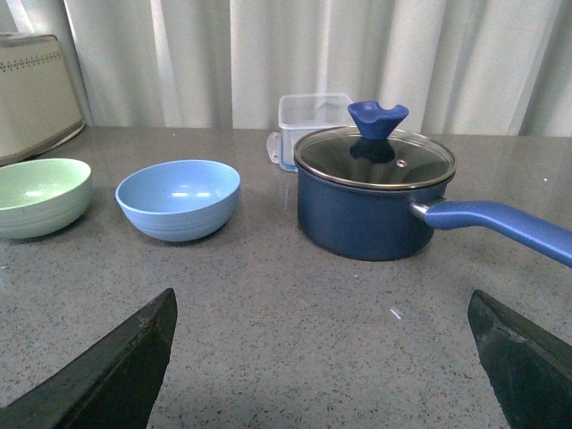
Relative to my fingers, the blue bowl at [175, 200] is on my left.
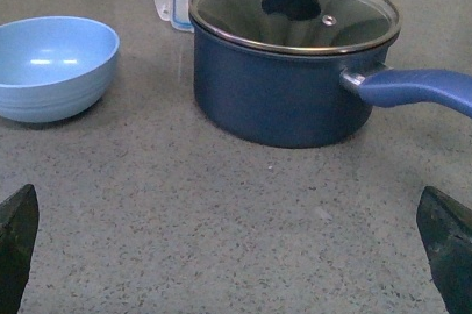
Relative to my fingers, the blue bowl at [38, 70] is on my left.
